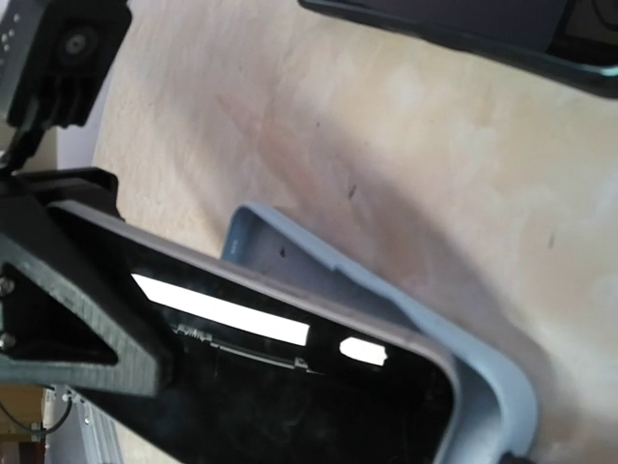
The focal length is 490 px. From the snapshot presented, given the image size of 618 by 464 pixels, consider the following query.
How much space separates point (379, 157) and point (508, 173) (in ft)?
0.16

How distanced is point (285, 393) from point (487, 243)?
0.06 m

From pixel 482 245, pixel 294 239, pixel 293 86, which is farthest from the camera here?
pixel 293 86

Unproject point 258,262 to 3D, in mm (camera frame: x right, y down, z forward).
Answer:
(-19, 13, 205)

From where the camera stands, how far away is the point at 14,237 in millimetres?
139

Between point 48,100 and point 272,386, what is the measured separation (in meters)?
0.11

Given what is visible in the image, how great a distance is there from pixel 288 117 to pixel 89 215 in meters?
0.09

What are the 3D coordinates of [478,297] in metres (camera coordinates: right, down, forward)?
(0.043, 0.016, 0.116)

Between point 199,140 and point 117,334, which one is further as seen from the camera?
point 199,140

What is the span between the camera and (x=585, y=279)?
9.4 centimetres

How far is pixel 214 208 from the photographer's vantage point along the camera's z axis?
25.9cm

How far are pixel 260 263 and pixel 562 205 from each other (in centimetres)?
12.9

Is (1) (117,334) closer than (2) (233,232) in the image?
Yes

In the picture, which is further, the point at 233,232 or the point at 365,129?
the point at 233,232

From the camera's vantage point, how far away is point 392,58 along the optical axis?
0.15 metres

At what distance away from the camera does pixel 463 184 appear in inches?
4.88

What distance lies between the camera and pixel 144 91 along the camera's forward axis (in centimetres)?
43.5

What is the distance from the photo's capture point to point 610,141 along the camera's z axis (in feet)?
0.30

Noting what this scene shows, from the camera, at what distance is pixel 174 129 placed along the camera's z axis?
0.34 meters

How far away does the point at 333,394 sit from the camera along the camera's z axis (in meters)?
0.11

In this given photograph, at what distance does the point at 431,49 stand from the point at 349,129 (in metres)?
0.04

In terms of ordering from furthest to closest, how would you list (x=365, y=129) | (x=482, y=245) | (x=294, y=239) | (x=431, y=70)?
1. (x=294, y=239)
2. (x=365, y=129)
3. (x=431, y=70)
4. (x=482, y=245)

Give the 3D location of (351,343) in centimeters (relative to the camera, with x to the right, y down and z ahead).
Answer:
(1.1, 2.5, 10.9)
